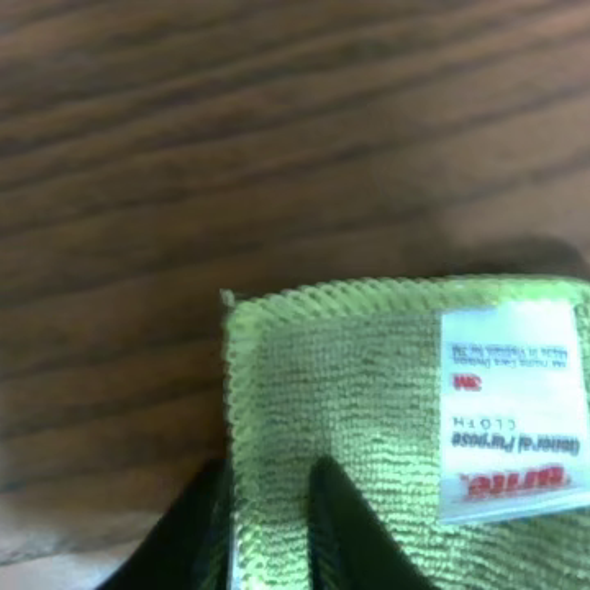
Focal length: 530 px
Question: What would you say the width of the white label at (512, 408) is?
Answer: about 0.025 metres

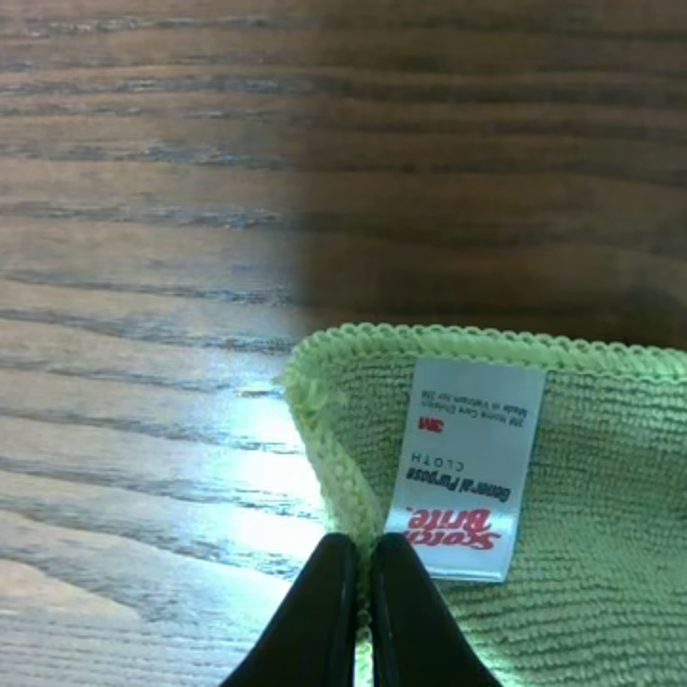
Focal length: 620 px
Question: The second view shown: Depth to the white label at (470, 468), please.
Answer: about 0.106 metres

